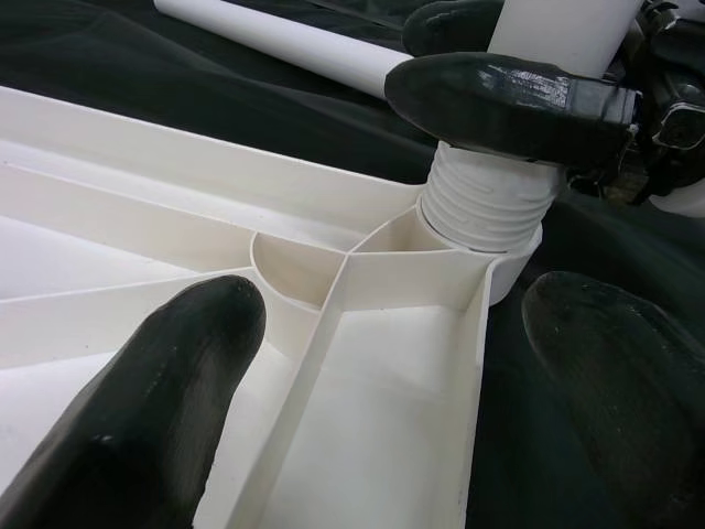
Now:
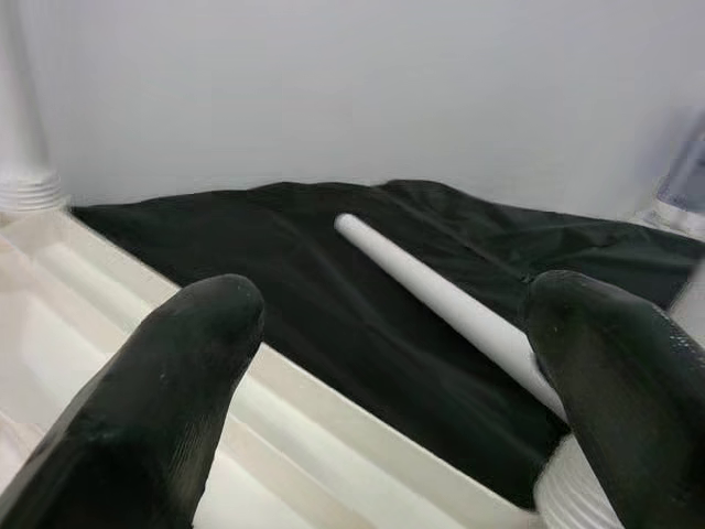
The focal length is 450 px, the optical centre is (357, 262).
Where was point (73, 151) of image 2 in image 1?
out of view
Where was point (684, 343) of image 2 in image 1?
on the gripper
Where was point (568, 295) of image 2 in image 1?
on the gripper
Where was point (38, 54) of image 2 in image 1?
out of view
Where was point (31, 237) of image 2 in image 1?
out of view
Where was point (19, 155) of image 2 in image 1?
out of view
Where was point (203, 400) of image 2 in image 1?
on the gripper
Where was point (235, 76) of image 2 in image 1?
out of view
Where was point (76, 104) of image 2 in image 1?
out of view
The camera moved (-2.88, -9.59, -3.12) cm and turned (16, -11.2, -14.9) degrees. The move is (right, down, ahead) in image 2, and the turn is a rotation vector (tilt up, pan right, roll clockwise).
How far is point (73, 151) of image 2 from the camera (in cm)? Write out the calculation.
Same point in image 1: out of view, so can't triangulate
Depth by eye ≈ 40.1 cm
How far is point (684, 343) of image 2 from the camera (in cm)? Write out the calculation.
Same point in image 1: it moves with the camera, so can't triangulate
Depth by eye ≈ 6.8 cm
